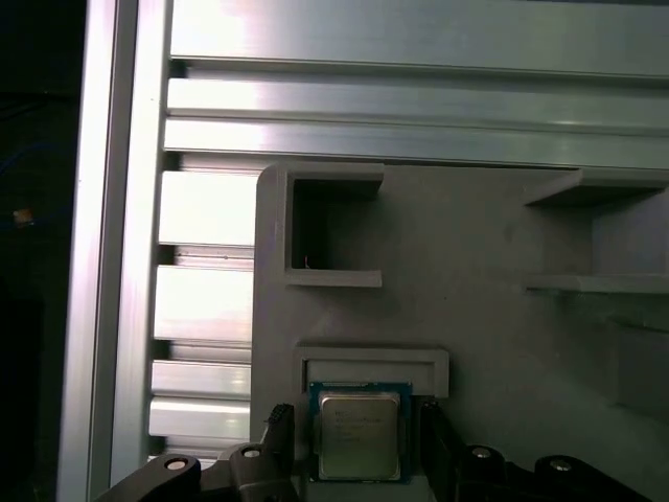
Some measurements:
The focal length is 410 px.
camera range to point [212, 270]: 17 cm
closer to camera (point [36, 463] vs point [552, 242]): point [552, 242]
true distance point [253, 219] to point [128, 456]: 11 cm
